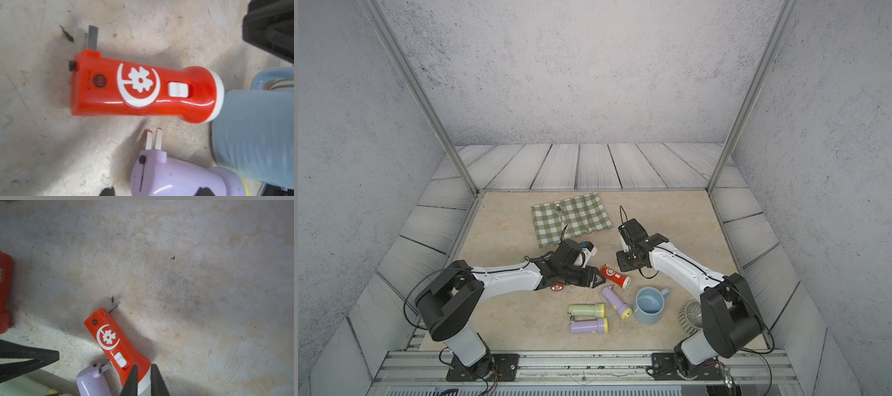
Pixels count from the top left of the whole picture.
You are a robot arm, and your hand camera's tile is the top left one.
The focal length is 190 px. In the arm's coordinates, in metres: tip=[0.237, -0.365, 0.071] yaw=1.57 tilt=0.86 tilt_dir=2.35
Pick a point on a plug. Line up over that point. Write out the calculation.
Plug: at (92, 38)
Going straight down, the gripper lands at: (104, 167)
Error right in the image ≈ -0.015 m
Error up in the image ≈ 0.084 m
Image right, in the arm's axes = (cos(yaw), sin(yaw)) = (cos(1.57), sin(1.57)) = (0.001, 1.000)
Image up, in the arm's axes = (-sin(yaw), cos(yaw)) = (-1.000, 0.001)
Move = error right × image right + error up × image up = -0.015 × (0.001, 1.000) + 0.084 × (-1.000, 0.001) = (-0.084, -0.015) m
New position = tip + move = (0.237, -0.365) + (-0.084, -0.015) = (0.153, -0.380) m
Distance to move = √((-0.084)² + (-0.015)²) = 0.085 m
Lined up to begin with (within 0.02 m)? 0.085 ≥ 0.02, so no
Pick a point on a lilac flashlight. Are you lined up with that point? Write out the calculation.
Lilac flashlight: at (178, 185)
Going straight down, the gripper lands at: (104, 167)
Error right in the image ≈ 0.042 m
Error up in the image ≈ -0.013 m
Image right, in the arm's axes = (cos(yaw), sin(yaw)) = (cos(1.57), sin(1.57)) = (0.001, 1.000)
Image up, in the arm's axes = (-sin(yaw), cos(yaw)) = (-1.000, 0.001)
Move = error right × image right + error up × image up = 0.042 × (0.001, 1.000) + (-0.013) × (-1.000, 0.001) = (0.013, 0.042) m
New position = tip + move = (0.237, -0.365) + (0.013, 0.042) = (0.250, -0.323) m
Distance to move = √(0.013² + 0.042²) = 0.044 m
Lined up (within 0.02 m)? 0.044 ≥ 0.02, so no
